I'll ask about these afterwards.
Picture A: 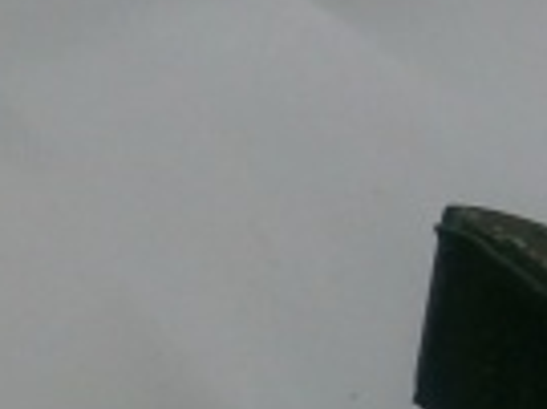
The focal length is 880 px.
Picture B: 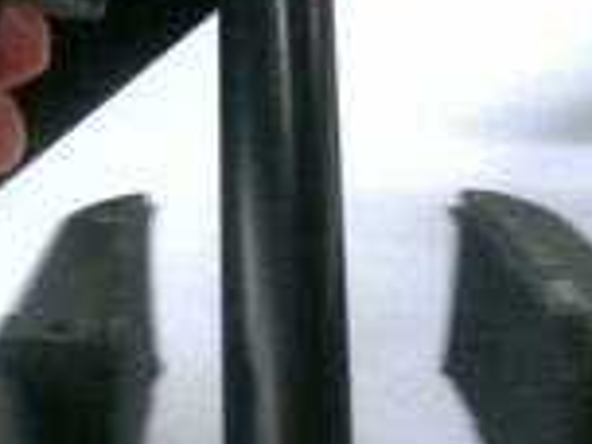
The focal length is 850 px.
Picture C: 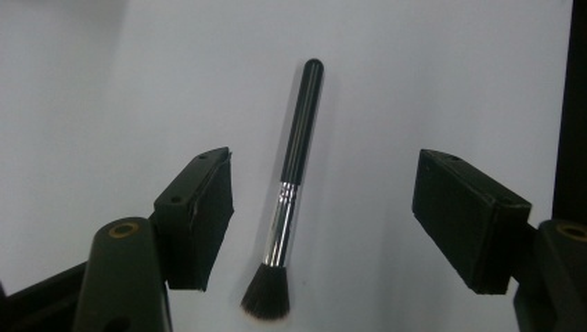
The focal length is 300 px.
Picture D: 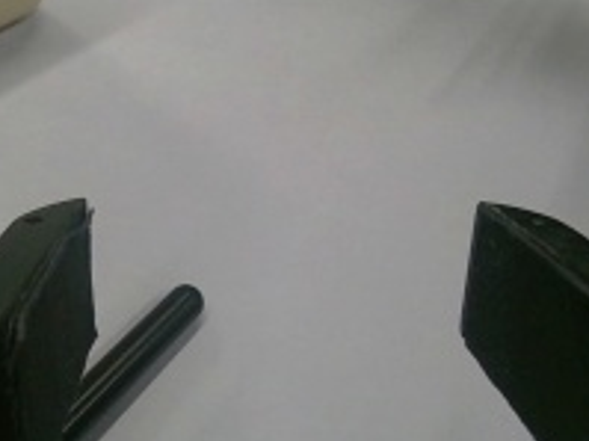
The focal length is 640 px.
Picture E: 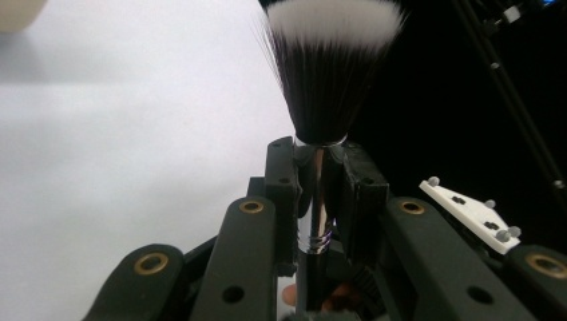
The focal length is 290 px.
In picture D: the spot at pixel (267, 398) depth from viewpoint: 19.7 centimetres
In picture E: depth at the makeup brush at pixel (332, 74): 7.8 centimetres
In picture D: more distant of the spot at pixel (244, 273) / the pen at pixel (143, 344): The spot at pixel (244, 273)
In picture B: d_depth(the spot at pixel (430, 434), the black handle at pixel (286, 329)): 10.4 centimetres
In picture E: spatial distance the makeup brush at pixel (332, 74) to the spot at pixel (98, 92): 18.2 centimetres
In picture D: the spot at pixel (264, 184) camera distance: 26.2 centimetres
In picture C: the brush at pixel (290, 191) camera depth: 17.1 centimetres
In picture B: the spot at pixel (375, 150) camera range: 31.4 centimetres
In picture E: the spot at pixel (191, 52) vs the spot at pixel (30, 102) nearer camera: The spot at pixel (30, 102)
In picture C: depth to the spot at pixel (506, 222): 7.0 centimetres
